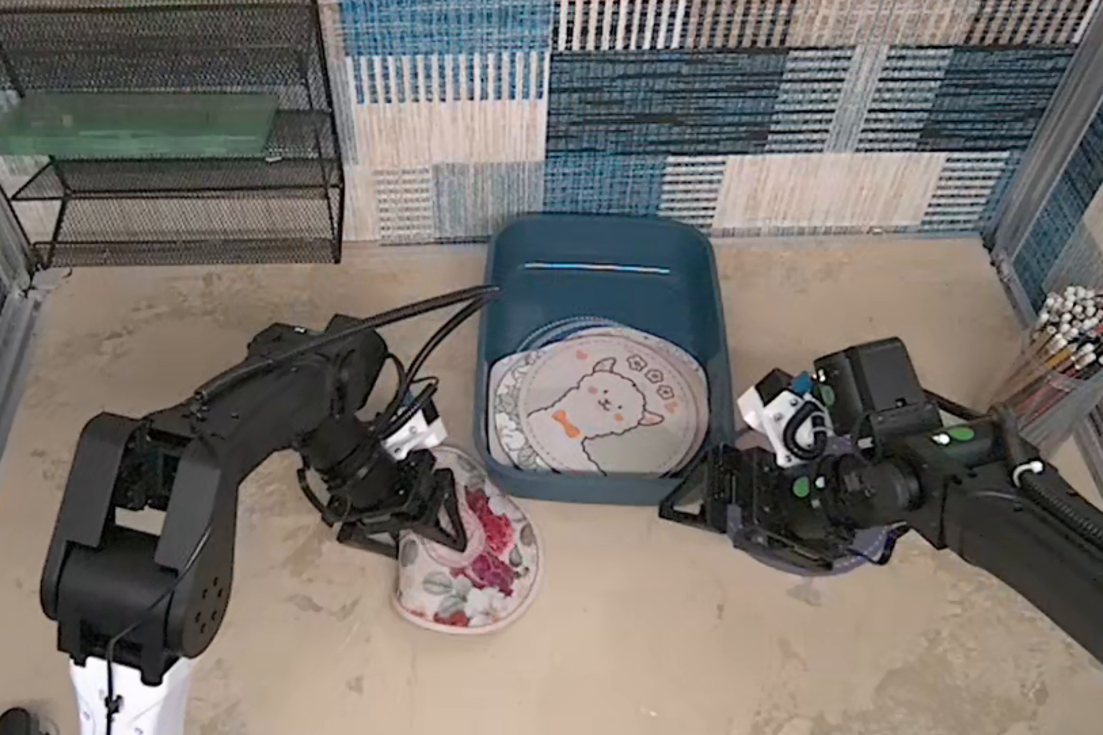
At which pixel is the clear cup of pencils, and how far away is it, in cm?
(1083, 334), 89.9 cm
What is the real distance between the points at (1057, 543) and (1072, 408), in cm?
48.6
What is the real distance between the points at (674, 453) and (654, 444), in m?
0.022
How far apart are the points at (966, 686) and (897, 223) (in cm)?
59.2
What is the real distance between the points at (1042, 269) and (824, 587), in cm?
52.8
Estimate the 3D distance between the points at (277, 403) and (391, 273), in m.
0.539
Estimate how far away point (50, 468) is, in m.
1.047
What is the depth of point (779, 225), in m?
1.268
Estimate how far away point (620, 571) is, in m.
0.966
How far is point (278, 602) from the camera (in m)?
0.953
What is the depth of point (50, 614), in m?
0.590
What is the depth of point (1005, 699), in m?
0.887
